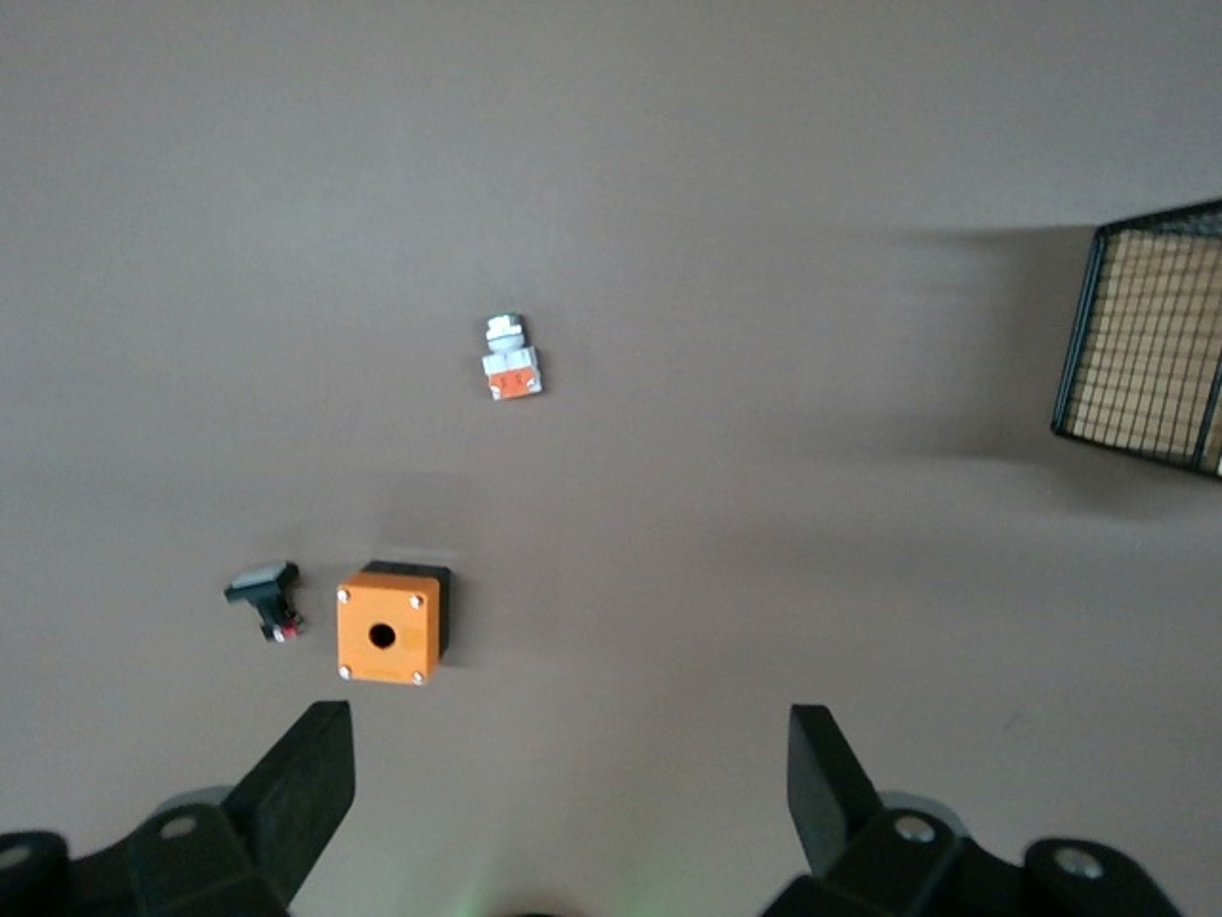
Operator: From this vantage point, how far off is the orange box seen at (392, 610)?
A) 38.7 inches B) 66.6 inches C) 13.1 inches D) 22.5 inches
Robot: D
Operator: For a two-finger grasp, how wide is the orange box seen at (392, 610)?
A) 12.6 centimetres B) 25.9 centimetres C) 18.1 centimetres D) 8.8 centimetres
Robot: D
